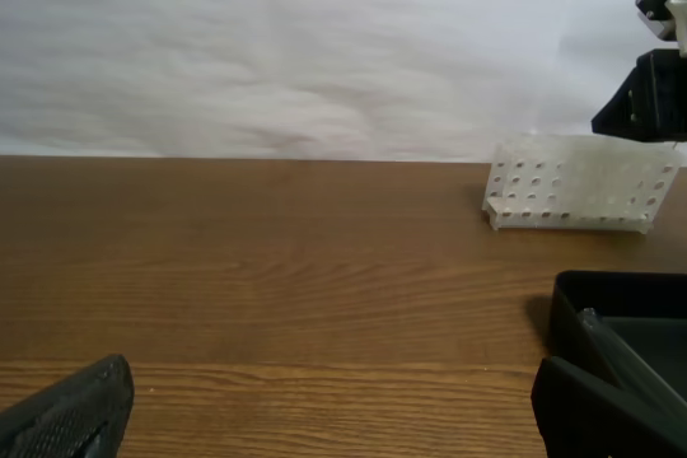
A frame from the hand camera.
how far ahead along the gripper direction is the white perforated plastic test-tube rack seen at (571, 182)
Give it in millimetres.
Around 363 mm.

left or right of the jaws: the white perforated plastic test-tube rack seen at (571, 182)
Right.

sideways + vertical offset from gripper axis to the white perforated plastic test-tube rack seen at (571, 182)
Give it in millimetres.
Right: 237 mm and down: 78 mm.

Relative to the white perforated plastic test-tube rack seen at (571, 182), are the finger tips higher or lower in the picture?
Lower.

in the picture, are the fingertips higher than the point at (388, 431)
Yes.

